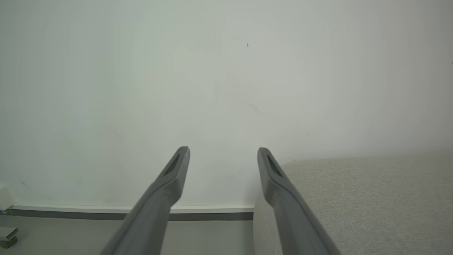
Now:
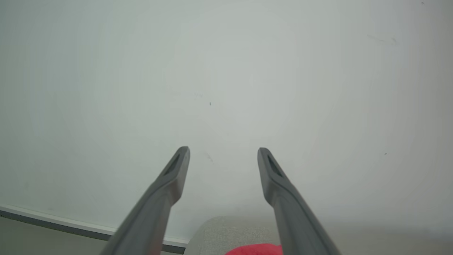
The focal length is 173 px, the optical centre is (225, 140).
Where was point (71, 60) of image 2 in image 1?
[73, 26]
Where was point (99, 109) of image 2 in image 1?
[115, 75]
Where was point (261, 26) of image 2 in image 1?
out of view
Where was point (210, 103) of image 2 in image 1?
[231, 37]
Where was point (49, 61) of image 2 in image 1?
[51, 35]
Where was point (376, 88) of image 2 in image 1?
out of view
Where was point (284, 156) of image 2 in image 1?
[321, 81]
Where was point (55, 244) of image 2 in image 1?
[102, 230]
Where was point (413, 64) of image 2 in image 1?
out of view
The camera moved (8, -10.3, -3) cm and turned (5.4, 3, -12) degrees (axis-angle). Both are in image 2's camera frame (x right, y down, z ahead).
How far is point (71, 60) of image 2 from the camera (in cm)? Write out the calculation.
In image 1: (73, 26)
Lens distortion: too large to triangulate
Depth by eye ≈ 45.2 cm
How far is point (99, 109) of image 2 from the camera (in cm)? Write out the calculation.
In image 1: (115, 75)
Lens distortion: small
Corrected for the turn = (115, 75) rotated by (-5.4, -3, 12) degrees = (121, 69)
Parallax in y = 69 - 109 = -40 px
Pixels from centre = 69 - 140 = -71 px
Depth = (focal length * move down - pixels from centre * move ahead) / parallax = (173 * (-10.3) - (-71) * (-3)) / (-40) = (-1781.9 - 213) / (-40) = -1994.9 / (-40) = 49.9 cm
